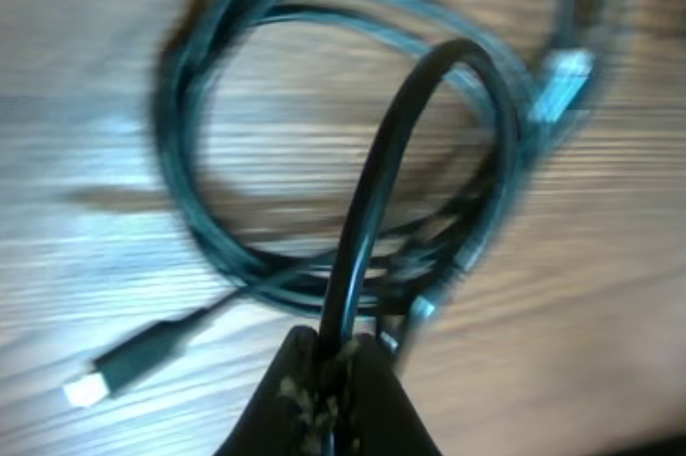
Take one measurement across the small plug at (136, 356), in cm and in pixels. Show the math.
Real size ≈ 6.4 cm
Edge pixels: (70, 400), (208, 309)
Size in the image = √((208 - 70)² + (400 - 309)²) = 165 px
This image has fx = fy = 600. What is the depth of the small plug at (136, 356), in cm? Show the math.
Distance from the camera = focal length × real size / size in the image = 600 × 6.4 / 165 = 23.3 cm
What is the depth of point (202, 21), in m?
0.166
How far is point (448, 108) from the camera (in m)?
0.214
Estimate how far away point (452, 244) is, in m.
0.242
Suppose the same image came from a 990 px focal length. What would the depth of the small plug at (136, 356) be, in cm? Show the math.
Distance from the camera = focal length × real size / size in the image = 990 × 6.4 / 165 = 38.4 cm
